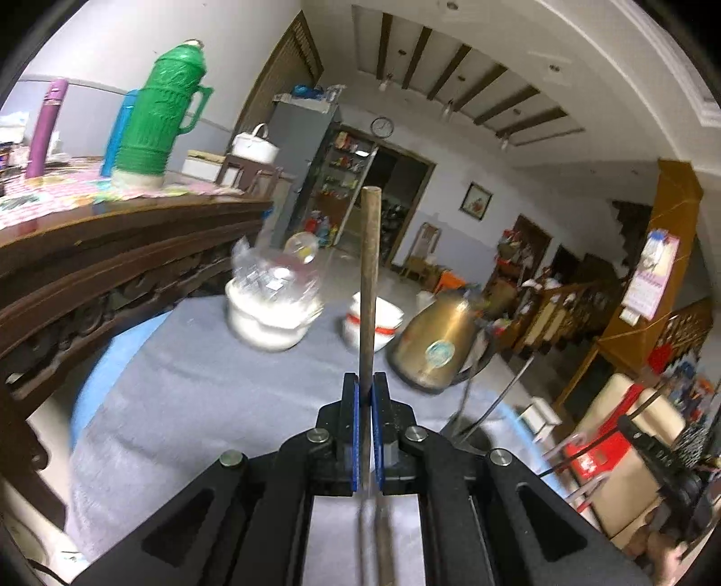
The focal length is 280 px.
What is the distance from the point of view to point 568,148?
2279 mm

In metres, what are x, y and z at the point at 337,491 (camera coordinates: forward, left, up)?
(0.066, 0.006, -0.051)

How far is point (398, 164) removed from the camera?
4.33 metres

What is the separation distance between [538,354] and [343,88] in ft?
12.39

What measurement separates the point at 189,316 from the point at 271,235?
226.0cm

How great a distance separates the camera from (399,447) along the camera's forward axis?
73 millimetres

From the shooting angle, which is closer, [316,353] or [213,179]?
[316,353]

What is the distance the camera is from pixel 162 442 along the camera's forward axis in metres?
0.23

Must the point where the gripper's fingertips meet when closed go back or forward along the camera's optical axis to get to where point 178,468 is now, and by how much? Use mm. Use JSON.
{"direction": "forward", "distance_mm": 84}

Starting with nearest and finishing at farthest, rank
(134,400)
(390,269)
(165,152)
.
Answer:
(134,400) → (165,152) → (390,269)

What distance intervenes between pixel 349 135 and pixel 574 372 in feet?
15.44

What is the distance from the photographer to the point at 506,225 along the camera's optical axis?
4.46m

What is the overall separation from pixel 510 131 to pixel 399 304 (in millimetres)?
2905

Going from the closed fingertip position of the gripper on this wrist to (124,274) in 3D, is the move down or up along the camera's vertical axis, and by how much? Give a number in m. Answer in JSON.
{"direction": "up", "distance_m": 0.087}

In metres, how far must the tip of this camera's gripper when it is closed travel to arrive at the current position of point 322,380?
0.36

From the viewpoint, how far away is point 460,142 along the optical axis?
3875 millimetres

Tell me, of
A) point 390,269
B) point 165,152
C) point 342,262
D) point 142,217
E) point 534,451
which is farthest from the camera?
point 390,269

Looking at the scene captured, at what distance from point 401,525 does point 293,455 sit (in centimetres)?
30.3

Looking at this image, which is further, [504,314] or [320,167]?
[504,314]

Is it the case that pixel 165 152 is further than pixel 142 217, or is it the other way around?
pixel 165 152

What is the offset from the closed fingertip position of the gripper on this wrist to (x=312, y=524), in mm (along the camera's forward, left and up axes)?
(99, 50, -196)

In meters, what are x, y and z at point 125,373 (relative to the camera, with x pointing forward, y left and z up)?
(0.271, 0.320, -0.087)

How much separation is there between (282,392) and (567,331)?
3.75 m

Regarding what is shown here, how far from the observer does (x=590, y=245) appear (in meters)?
4.38

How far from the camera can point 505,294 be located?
177.48 inches

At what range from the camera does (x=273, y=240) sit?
2.66 metres

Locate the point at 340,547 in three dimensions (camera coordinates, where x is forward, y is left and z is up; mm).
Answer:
(213, 20, -253)
